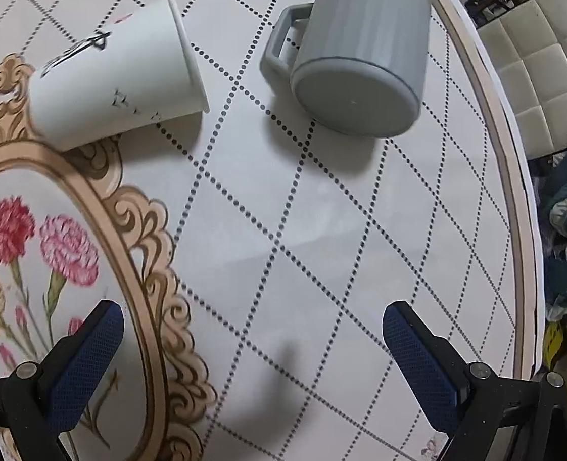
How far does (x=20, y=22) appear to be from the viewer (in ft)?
0.456

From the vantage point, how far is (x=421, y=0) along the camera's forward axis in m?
0.141

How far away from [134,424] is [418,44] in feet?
0.967

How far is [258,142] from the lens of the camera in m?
0.190

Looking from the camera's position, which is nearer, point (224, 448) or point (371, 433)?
point (224, 448)

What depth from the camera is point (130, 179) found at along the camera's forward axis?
16.8cm

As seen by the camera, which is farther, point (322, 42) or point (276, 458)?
point (276, 458)

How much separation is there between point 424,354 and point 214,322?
0.128 m

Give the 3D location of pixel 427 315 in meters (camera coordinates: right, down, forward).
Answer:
(0.115, 0.067, 0.222)

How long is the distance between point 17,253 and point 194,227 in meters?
0.123

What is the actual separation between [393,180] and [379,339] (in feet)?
0.377

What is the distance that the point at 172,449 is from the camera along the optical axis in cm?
16.7

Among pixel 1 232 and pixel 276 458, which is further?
pixel 276 458

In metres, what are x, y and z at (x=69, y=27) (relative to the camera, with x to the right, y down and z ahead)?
(-0.156, -0.152, 0.153)

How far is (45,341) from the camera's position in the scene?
148 mm

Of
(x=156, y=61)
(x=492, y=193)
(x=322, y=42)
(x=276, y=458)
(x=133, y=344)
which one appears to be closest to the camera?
(x=156, y=61)

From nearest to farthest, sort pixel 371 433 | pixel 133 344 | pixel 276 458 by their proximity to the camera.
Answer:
pixel 133 344 → pixel 276 458 → pixel 371 433

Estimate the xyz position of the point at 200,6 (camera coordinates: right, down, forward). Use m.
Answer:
(-0.058, -0.166, 0.181)

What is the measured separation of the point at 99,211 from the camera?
0.531ft

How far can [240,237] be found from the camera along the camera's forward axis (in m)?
0.185

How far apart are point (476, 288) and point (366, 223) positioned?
136mm

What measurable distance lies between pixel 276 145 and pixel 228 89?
0.049m

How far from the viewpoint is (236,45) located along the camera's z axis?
0.616 feet
